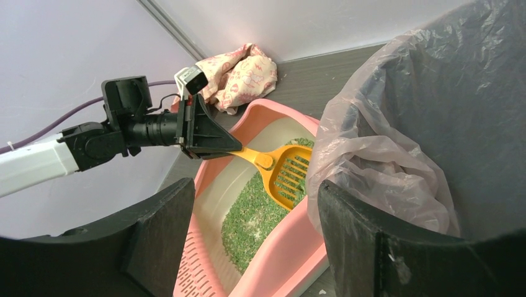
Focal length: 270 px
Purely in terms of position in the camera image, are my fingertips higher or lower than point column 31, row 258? higher
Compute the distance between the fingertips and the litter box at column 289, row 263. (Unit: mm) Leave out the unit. 214
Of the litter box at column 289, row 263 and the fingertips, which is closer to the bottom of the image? the litter box at column 289, row 263
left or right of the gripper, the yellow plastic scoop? right
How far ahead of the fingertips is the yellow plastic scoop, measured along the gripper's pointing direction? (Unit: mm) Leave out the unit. 179
